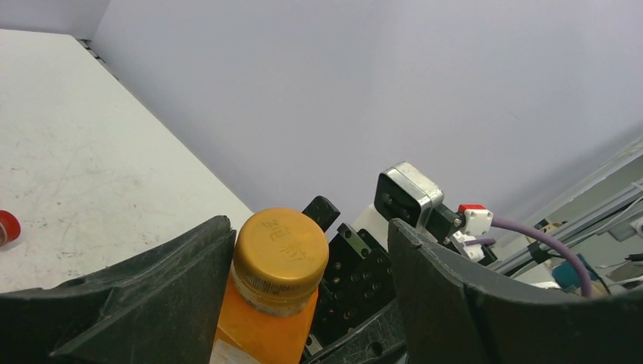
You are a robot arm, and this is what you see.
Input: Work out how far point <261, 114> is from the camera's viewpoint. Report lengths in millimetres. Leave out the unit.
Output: 743
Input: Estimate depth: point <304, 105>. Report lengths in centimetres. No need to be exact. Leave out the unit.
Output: 72
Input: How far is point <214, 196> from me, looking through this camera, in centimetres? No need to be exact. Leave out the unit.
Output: 71
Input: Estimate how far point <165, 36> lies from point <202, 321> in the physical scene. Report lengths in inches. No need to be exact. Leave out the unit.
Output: 31
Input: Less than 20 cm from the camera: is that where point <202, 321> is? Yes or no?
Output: Yes
